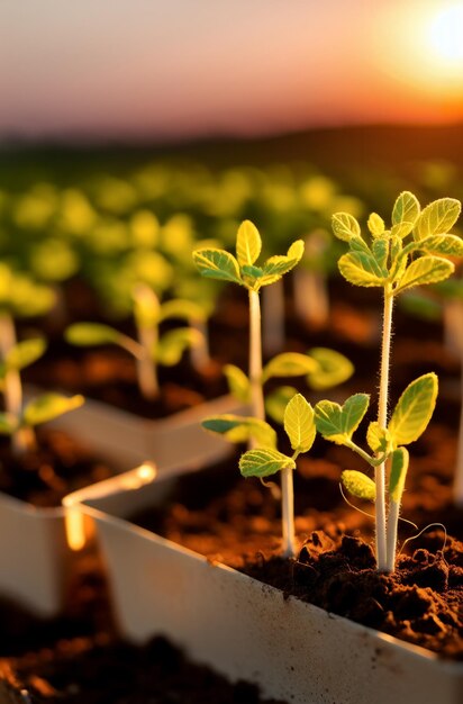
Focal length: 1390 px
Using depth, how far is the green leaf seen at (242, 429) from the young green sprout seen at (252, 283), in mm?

About 59 mm

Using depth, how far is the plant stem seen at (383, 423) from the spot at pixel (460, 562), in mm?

About 63 mm

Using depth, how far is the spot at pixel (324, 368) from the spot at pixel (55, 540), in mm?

About 141 mm

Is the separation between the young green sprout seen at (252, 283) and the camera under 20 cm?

No

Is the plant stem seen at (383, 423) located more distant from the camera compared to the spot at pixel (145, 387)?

No

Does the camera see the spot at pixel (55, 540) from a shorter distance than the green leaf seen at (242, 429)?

No

